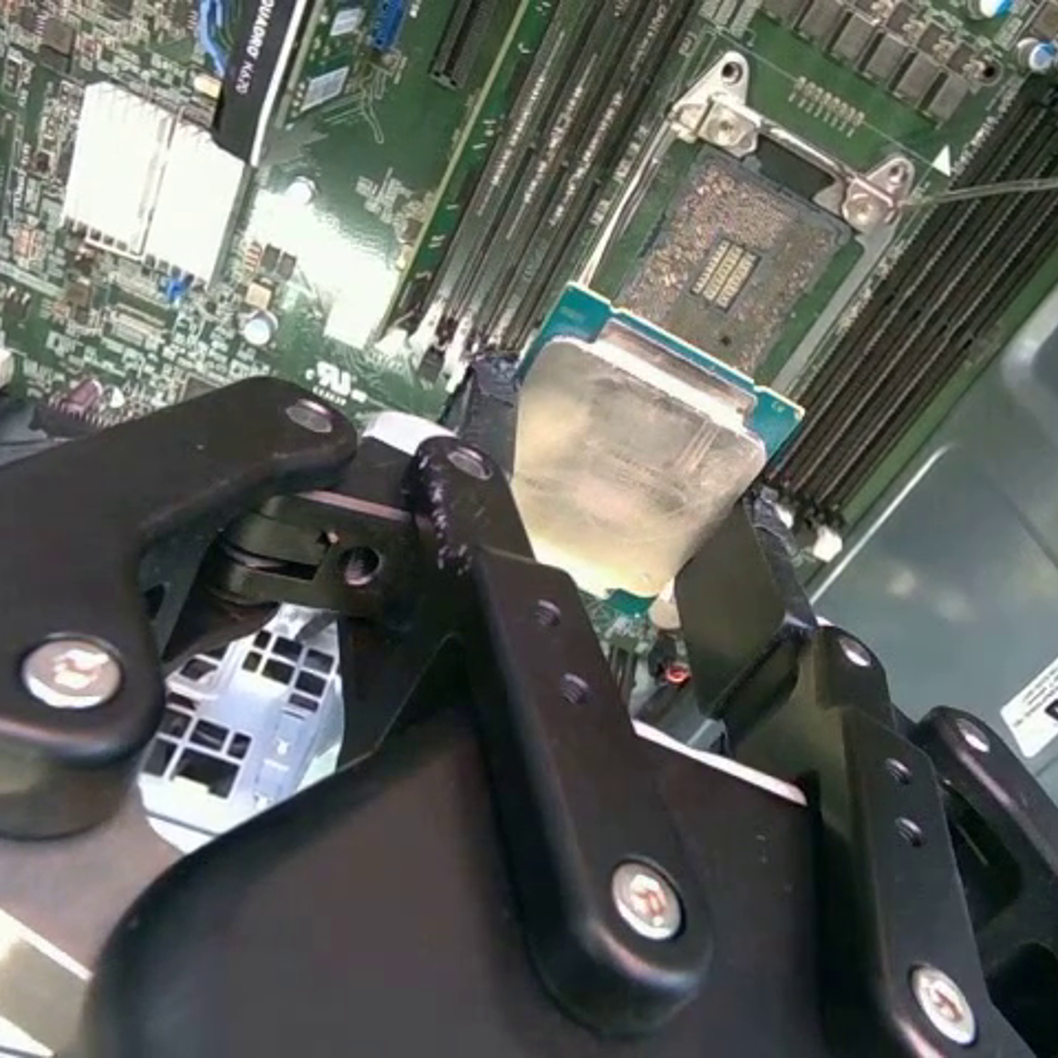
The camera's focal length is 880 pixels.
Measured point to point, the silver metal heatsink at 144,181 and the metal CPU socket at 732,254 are 16.9 cm apart.
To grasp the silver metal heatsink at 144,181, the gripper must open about 4.5 cm.
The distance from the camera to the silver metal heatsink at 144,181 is 24.3 cm.
